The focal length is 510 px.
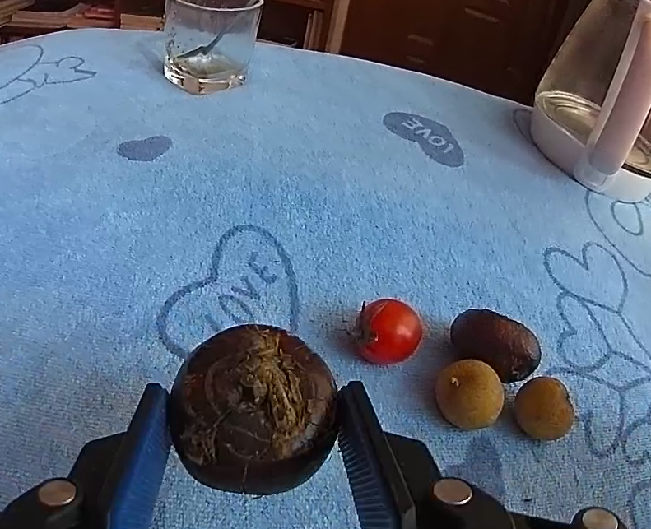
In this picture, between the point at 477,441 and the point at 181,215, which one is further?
the point at 181,215

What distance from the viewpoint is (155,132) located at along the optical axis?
0.300 m

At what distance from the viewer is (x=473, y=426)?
0.605ft

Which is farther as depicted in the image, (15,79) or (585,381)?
(15,79)

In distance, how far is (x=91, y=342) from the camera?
17.8 cm

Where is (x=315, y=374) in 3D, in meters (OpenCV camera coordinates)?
(-0.002, 0.025, 0.116)

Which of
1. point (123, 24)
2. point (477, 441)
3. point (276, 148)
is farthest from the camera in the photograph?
point (123, 24)

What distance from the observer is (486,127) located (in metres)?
0.435

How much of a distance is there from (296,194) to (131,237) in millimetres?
97

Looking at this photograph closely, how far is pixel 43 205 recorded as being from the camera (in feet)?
0.733

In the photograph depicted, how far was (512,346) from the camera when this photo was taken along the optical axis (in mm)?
193

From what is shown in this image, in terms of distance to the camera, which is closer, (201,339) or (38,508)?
(38,508)

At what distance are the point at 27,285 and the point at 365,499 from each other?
0.555ft

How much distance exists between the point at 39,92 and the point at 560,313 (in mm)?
372

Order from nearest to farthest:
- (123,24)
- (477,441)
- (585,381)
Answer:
(477,441), (585,381), (123,24)

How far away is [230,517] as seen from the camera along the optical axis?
0.145 m

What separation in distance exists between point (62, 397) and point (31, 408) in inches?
0.48

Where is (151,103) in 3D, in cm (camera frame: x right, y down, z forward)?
(-12.1, -11.6, 33.3)

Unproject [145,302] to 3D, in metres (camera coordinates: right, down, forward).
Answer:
(-0.074, 0.016, 0.200)

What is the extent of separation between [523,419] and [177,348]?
14.2 centimetres

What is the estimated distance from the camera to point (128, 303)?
197 millimetres

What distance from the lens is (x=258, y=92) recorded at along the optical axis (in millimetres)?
380

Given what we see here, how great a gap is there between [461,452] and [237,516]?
9.0cm
